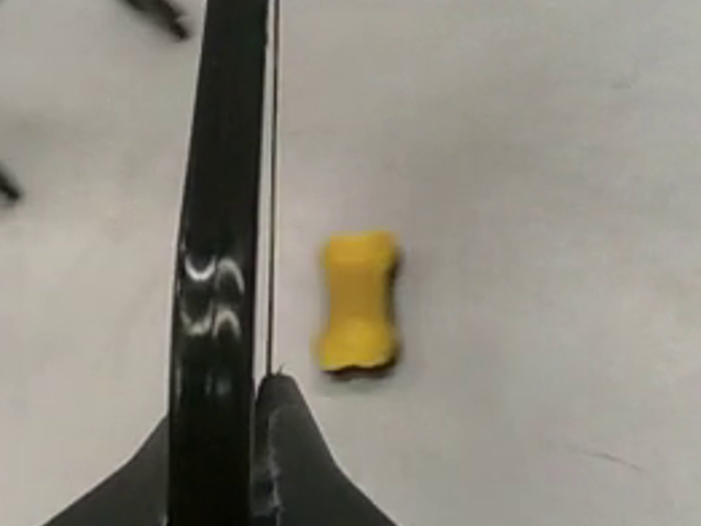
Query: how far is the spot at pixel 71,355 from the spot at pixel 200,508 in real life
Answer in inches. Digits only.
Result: 19.8
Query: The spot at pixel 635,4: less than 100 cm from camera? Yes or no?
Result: yes
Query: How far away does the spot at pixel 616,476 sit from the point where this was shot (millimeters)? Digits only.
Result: 446
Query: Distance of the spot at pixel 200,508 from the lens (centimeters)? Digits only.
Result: 9.1
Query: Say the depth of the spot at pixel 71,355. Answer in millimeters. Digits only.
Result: 573
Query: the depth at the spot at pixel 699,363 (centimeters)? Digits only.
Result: 45.6
